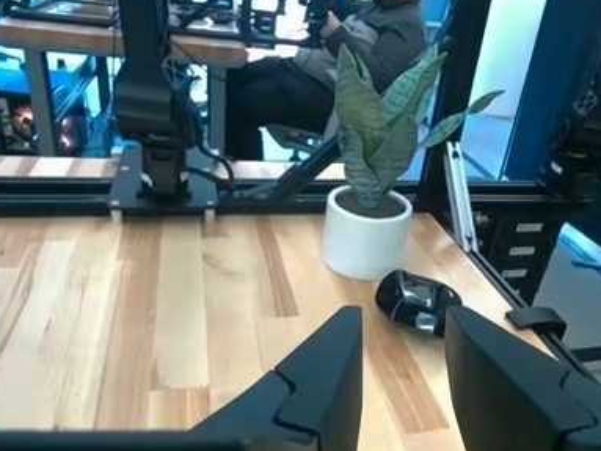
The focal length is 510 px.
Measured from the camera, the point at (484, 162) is 138.3 inches away.
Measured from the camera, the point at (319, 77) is 88.3 inches away.
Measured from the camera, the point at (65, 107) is 94.3 inches away.
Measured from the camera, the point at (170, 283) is 20.7 inches away.
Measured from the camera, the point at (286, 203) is 26.7 inches away.
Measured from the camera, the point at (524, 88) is 123.0 inches away.
